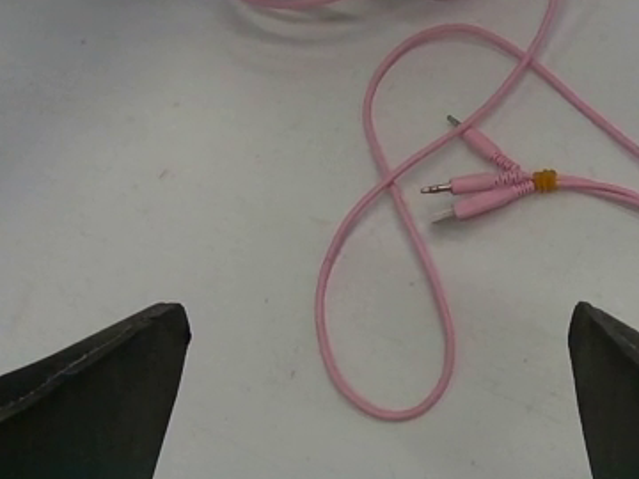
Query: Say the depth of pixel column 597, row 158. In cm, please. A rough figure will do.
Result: It's 32 cm away.
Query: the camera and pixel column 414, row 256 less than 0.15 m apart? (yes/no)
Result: no
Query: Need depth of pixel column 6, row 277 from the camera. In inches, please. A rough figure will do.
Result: Roughly 17 in from the viewpoint.
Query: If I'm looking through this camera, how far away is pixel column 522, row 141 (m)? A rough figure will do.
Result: Depth: 0.33 m.
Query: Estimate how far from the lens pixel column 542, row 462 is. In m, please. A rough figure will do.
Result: 0.28 m from the camera.
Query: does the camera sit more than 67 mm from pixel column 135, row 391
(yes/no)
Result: yes
